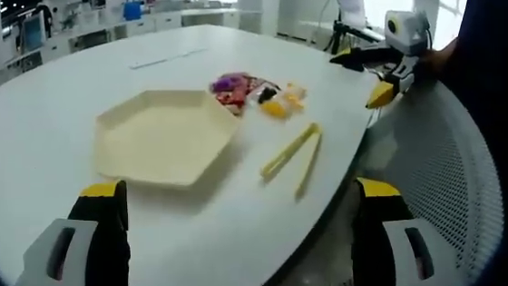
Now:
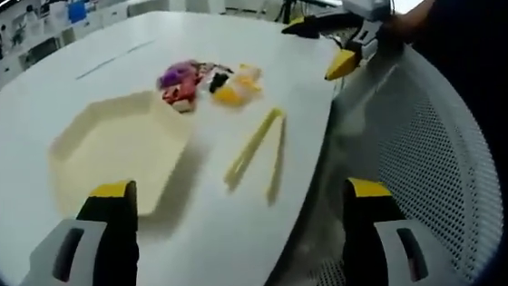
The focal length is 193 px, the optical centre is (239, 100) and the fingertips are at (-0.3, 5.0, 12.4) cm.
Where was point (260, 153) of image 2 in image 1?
[294, 159]
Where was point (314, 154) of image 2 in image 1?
[343, 169]
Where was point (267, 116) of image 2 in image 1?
[306, 129]
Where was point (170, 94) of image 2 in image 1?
[222, 98]
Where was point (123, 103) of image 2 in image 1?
[177, 96]
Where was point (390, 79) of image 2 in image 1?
[422, 114]
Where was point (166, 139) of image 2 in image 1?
[213, 132]
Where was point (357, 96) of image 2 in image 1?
[391, 127]
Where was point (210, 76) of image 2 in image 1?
[260, 89]
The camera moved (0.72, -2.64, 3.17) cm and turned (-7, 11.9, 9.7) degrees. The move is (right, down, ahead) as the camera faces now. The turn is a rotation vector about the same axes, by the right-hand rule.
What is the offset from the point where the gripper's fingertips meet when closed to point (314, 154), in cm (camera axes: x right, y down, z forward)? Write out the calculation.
Match in image 1: (343, 169)
Lens distortion: too large to triangulate
Depth by eye ≈ 22.8 cm
Right of the camera ≈ 9.6 cm
Down from the camera ≈ 7.0 cm
Offset = (right, down, depth) − fingertips = (9.6, 7.0, 22.8) − (-0.3, 5.0, 12.4) = (9.9, 2.0, 10.4) cm
Between the fingers? no
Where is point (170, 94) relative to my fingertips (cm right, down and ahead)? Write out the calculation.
Match in image 1: (222, 98)
Lens distortion: small
Corrected for the turn = (222, 98) rotated by (7, -11.9, -9.7) degrees = (178, 80)
Disparity in y = 80 − 94 = -14 px
Pixels from centre = 80 − 100 = -20 px
Depth = (focal length × move down − pixels from centre × move ahead) ÷ disparity = (193 × (-2.64) − (-20) × 3.17) ÷ (-14) = (-509.52 − (-63.4)) ÷ (-14) = -446.12 ÷ (-14) = 31.9 cm
Right of the camera ≈ -11.9 cm
Down from the camera ≈ -0.9 cm
Offset = (right, down, depth) − fingertips = (-11.9, -0.9, 31.9) − (-0.3, 5.0, 12.4) = (-11.6, -5.9, 19.5) cm
Between the fingers? no
